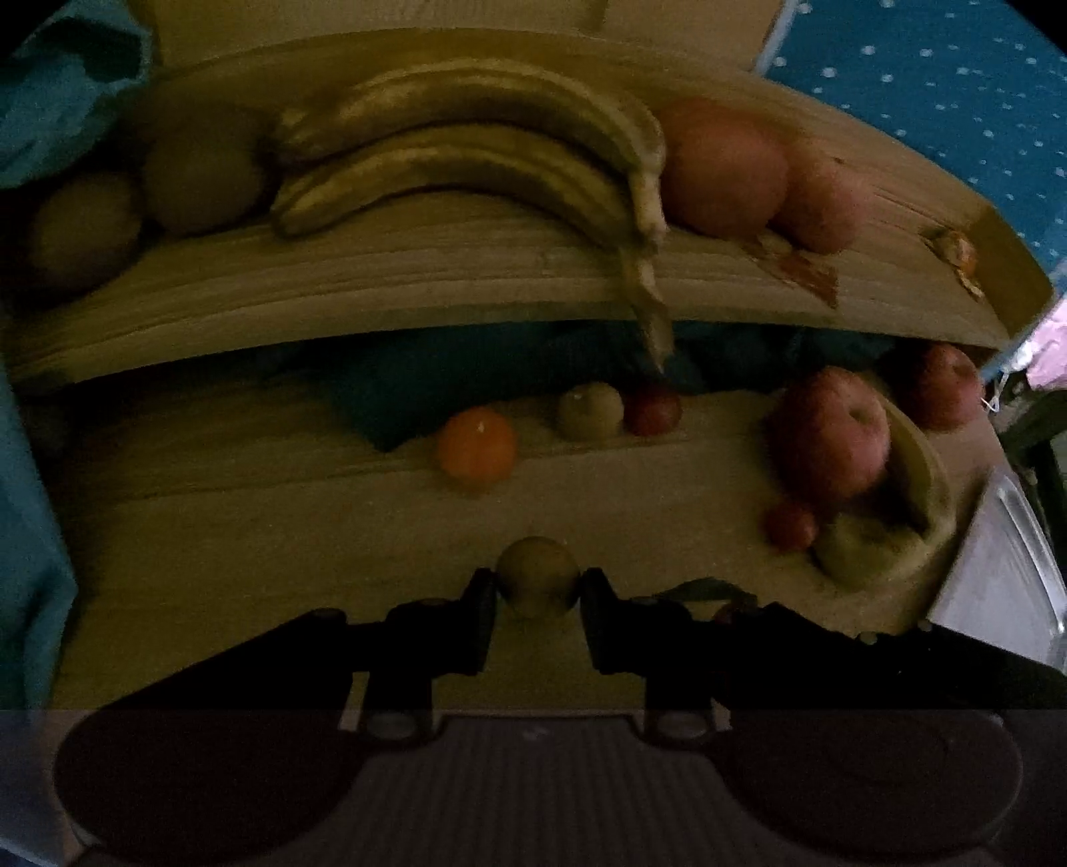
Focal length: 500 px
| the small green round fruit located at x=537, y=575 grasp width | 2.7 cm |
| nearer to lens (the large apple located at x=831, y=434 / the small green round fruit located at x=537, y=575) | the small green round fruit |
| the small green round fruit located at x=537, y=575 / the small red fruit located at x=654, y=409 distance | 10.2 cm |
